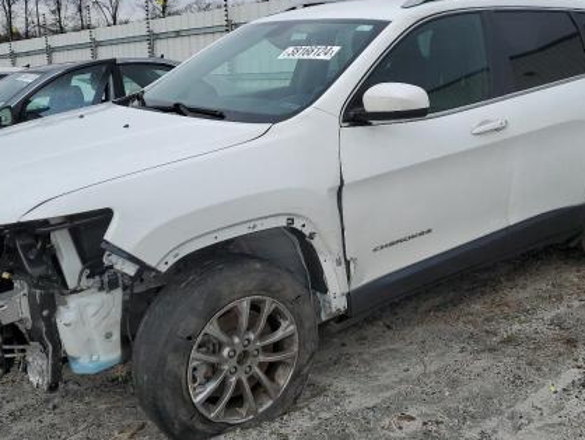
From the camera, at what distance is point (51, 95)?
22.1ft

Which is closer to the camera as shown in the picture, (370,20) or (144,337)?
(144,337)

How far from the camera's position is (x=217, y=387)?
9.42ft

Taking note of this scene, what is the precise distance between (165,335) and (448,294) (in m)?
2.32

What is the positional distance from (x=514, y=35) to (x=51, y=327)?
9.35 ft

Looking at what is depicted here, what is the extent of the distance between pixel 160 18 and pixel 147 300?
1599cm

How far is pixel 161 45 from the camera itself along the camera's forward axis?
1734cm

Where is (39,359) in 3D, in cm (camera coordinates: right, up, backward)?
(-98, -54, -274)

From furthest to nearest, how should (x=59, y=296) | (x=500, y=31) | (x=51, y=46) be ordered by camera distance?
(x=51, y=46)
(x=500, y=31)
(x=59, y=296)

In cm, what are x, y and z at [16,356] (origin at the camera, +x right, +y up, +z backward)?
(-111, -54, -284)

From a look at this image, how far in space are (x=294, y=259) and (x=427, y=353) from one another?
1.00 m

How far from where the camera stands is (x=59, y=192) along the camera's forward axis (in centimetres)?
248

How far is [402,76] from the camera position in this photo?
3338 mm

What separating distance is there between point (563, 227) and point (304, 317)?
6.51ft

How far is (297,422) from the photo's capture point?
3082mm

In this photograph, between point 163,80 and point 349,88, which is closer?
point 349,88

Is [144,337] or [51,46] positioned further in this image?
[51,46]

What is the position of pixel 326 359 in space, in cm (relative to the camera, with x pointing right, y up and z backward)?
(18, -72, -368)

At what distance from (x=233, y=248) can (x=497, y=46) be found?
189cm

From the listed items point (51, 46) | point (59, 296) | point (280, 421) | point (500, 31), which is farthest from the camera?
point (51, 46)

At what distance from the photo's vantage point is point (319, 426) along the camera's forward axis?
9.98 feet

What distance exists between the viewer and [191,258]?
9.34 feet

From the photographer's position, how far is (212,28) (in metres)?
15.5
